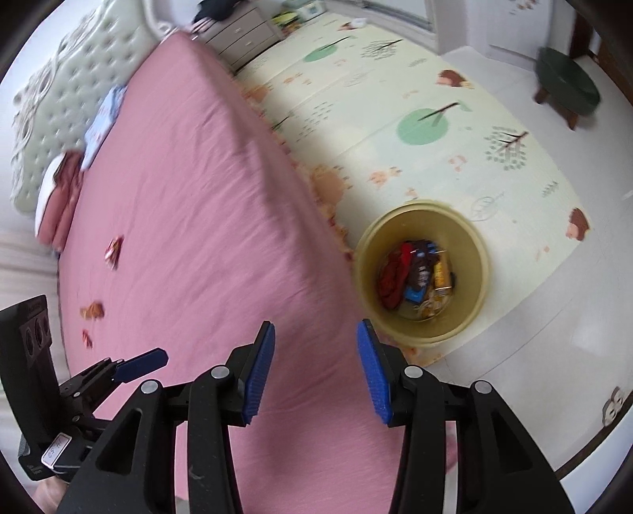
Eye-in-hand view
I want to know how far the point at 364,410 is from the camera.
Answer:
21.6 centimetres
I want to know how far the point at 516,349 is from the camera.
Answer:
51.8 centimetres
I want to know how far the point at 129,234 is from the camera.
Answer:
42.7 centimetres
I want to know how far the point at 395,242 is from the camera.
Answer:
62.6 centimetres
